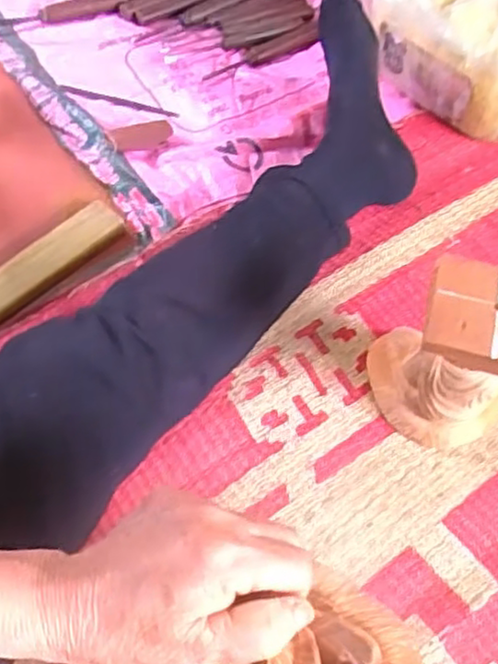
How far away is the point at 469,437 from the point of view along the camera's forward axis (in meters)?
0.558

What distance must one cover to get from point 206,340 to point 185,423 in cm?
8.2

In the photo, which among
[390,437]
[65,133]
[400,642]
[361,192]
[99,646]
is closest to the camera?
[99,646]

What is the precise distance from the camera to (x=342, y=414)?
567 millimetres

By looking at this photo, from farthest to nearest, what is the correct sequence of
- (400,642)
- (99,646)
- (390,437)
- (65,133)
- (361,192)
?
1. (65,133)
2. (361,192)
3. (390,437)
4. (400,642)
5. (99,646)

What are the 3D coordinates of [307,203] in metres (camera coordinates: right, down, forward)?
(0.051, -0.112, 0.598)

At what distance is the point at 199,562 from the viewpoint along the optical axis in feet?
0.987

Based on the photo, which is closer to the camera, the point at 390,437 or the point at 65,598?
the point at 65,598

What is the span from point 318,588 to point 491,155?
489mm

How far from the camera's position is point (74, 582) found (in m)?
0.309

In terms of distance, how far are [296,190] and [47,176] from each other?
10.44 inches

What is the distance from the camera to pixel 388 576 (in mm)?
502

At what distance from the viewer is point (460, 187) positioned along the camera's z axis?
2.271 ft

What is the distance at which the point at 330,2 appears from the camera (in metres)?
0.662

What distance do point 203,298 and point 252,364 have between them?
9.4 cm

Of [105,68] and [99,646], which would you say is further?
[105,68]

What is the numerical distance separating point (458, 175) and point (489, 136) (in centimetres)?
6.0

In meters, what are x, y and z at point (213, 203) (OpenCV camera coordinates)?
(-0.035, -0.124, 0.669)

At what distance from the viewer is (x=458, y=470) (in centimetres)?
54.3

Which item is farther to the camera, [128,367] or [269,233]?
[269,233]

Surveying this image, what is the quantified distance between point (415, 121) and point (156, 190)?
0.299 meters

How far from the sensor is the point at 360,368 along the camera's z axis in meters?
0.585

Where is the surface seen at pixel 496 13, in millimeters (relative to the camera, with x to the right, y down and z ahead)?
(238, -306, 658)
